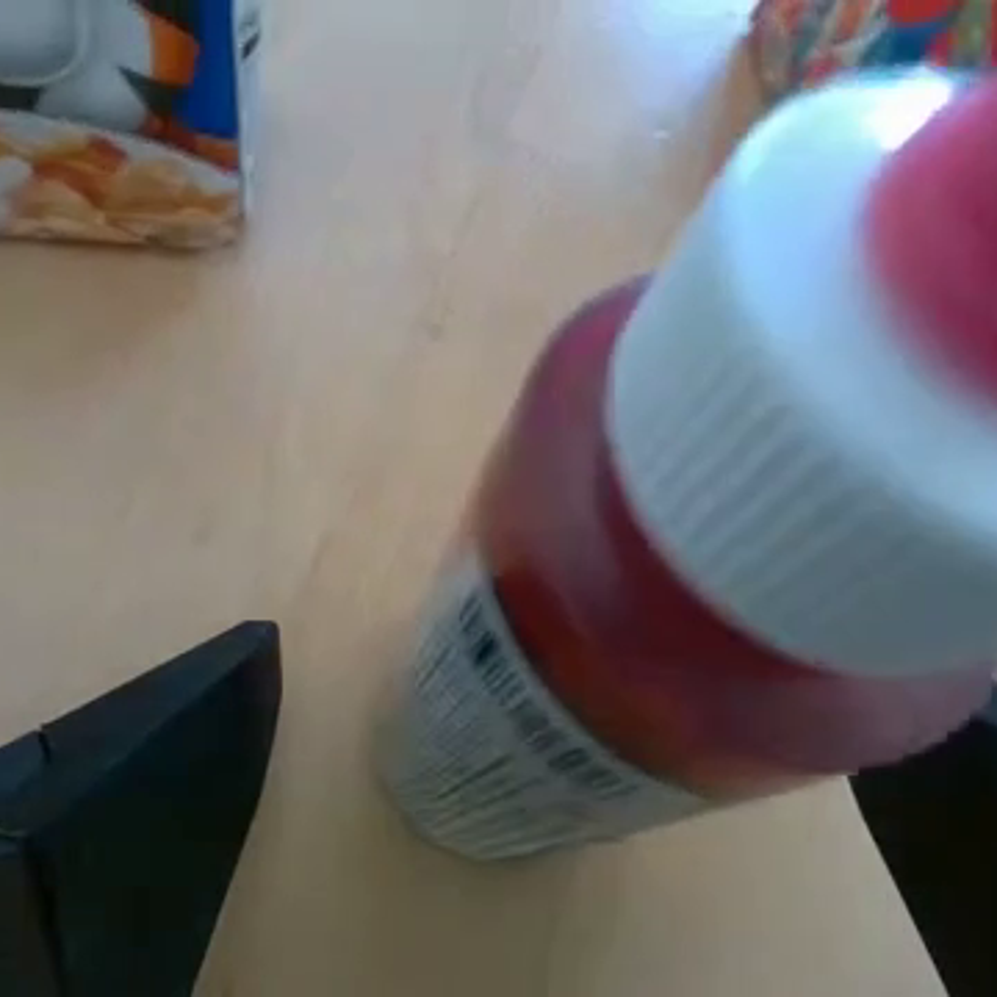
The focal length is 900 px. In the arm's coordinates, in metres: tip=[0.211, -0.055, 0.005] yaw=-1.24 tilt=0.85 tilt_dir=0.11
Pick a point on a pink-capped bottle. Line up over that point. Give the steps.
Pink-capped bottle: at (887, 438)
Where the gripper would land: (509, 701)
Error right in the image: about -0.013 m, after correcting for the viewing angle (in raw pixels, the point is right of the landing spot)
Error up in the image: about -0.016 m, after correcting for the viewing angle (in raw pixels, the point is above the landing spot)
Image right, in the arm's axes = (cos(yaw), sin(yaw)) = (cos(-1.24), sin(-1.24)) = (0.325, -0.946)
Image up, in the arm's axes = (-sin(yaw), cos(yaw)) = (0.946, 0.325)
Move = error right * image right + error up * image up = -0.013 * (0.325, -0.946) + (-0.016) * (0.946, 0.325) = (-0.019, 0.007) m
Goal = tip + move = (0.211, -0.055) + (-0.019, 0.007) = (0.192, -0.048) m
Distance to move = sqrt((-0.019)^2 + 0.007^2) = 0.02025 m
Already lined up (within 0.02 m)? 0.02025 >= 0.02, so no
